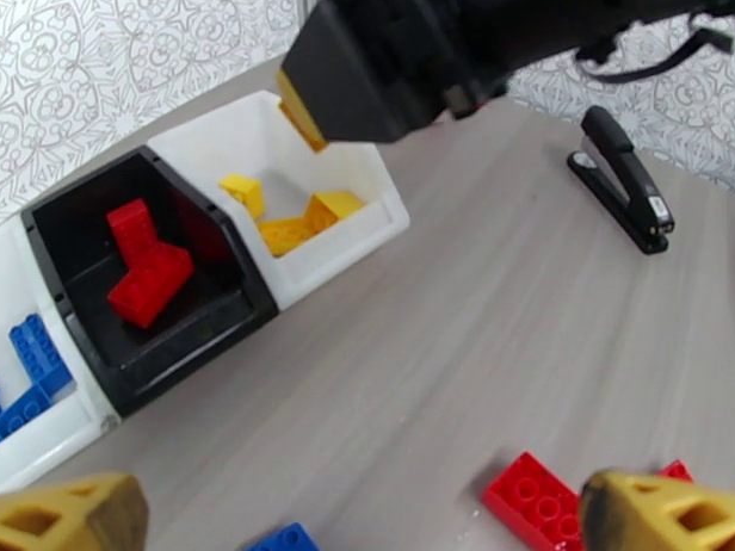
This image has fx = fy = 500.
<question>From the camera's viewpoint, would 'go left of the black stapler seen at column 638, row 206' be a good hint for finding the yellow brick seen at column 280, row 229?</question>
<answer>yes</answer>
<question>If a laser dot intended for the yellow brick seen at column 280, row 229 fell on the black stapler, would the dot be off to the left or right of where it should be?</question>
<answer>right</answer>
